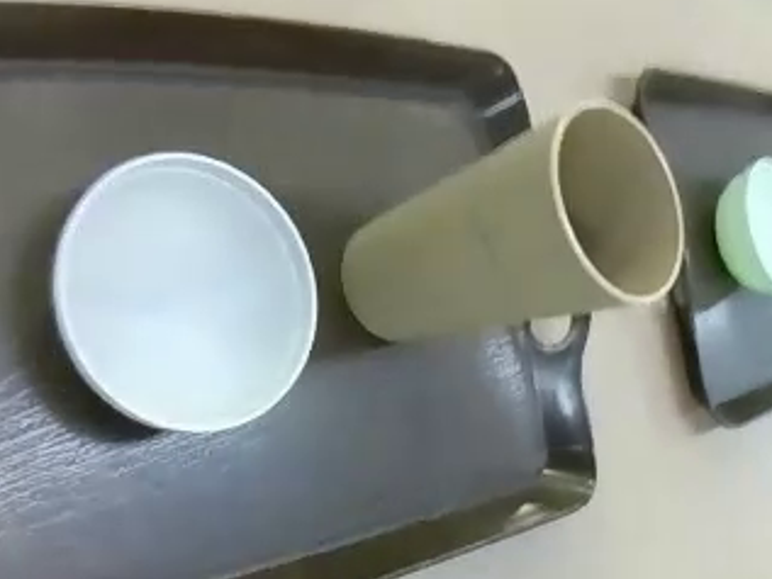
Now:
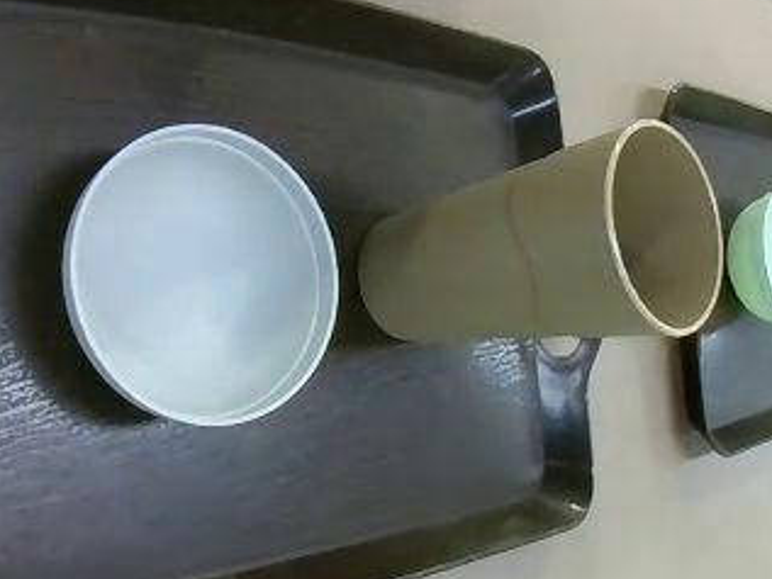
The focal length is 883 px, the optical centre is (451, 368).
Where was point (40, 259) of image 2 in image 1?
[32, 293]
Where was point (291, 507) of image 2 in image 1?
[297, 509]
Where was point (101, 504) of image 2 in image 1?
[112, 518]
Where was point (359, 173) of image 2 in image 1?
[335, 187]
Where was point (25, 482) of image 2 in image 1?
[38, 502]
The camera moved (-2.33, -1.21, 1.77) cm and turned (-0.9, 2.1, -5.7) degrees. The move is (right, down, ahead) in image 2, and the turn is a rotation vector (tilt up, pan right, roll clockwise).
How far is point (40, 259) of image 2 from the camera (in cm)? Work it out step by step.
Match in image 1: (32, 293)
Lens distortion: too large to triangulate
Depth ≈ 33.0 cm
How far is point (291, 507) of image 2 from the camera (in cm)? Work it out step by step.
Match in image 1: (297, 509)
Lens distortion: small
Without the rotation = (297, 509) rotated by (0.9, -2.1, 5.7) degrees = (251, 478)
Shift in x = 251 − 291 = -40 px
Pixels from centre = 251 − 451 = -200 px
Depth = (focal length × move right − pixels from centre × move ahead) ÷ shift = (883 × (-2.33) − (-200) × 1.77) ÷ (-40) = (-2057.39 − (-354)) ÷ (-40) = -1703.39 ÷ (-40) = 42.6 cm
